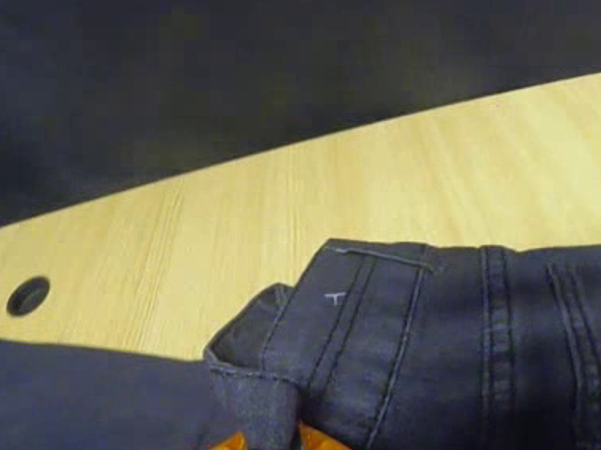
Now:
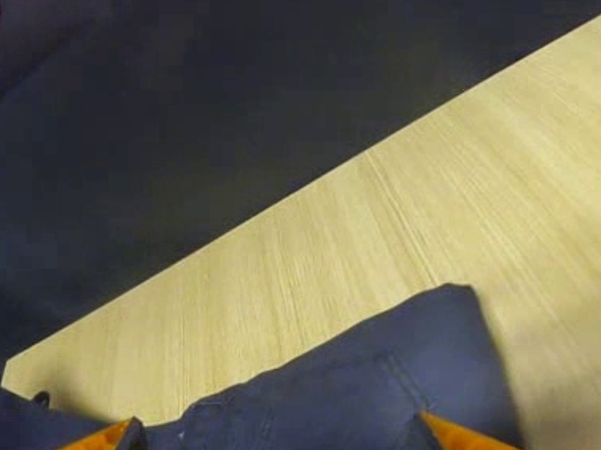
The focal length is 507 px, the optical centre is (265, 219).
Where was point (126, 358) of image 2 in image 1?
[184, 253]
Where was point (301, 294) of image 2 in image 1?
[500, 215]
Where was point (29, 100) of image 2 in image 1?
out of view
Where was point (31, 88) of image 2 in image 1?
out of view
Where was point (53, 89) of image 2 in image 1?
out of view
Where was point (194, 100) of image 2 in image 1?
out of view
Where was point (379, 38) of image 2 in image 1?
out of view
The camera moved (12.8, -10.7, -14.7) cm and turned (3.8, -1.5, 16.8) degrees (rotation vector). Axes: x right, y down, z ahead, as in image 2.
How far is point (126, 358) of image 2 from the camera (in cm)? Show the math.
Same point in image 1: (184, 253)
Lens distortion: too large to triangulate
Depth ≈ 55.3 cm
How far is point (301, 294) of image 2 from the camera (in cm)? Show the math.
Same point in image 1: (500, 215)
Lens distortion: too large to triangulate
Depth ≈ 45.8 cm
